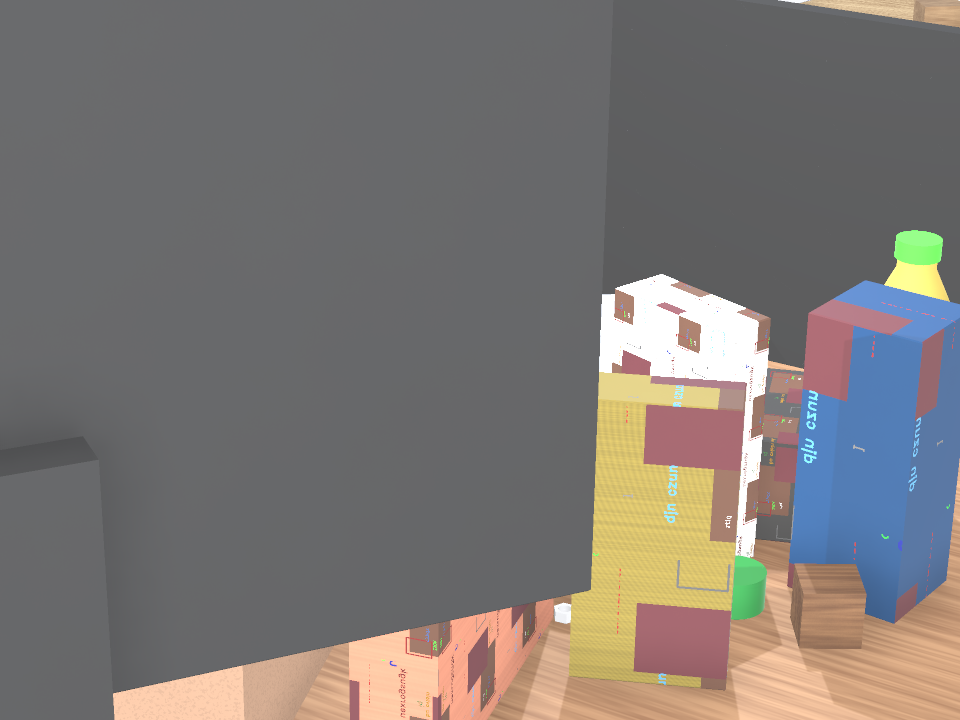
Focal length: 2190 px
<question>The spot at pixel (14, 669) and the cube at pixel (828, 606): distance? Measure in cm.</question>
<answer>56 cm</answer>
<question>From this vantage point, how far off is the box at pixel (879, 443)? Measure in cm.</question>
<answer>132 cm</answer>
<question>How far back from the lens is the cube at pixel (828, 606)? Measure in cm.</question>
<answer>131 cm</answer>
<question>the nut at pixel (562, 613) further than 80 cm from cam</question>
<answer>yes</answer>
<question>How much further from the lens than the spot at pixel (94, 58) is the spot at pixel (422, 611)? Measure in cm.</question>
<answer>17 cm</answer>
